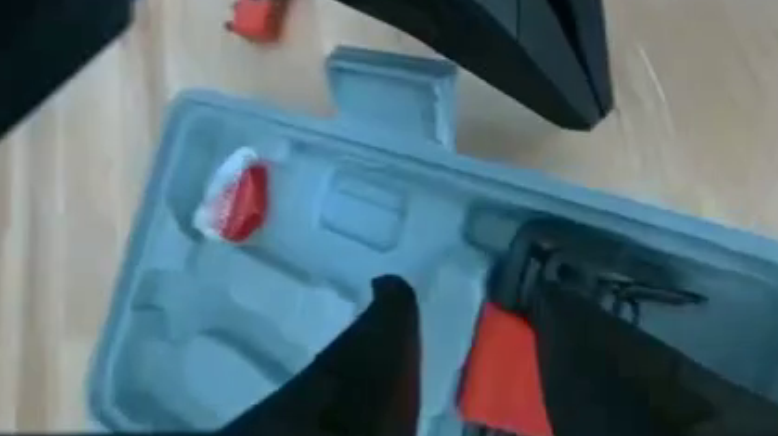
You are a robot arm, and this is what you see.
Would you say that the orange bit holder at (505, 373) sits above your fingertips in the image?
no
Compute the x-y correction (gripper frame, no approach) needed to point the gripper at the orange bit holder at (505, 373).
0.007 m to the right, then 0.027 m down
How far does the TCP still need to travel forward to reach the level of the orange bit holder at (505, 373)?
0.019 m
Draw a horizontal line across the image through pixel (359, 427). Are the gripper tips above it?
yes
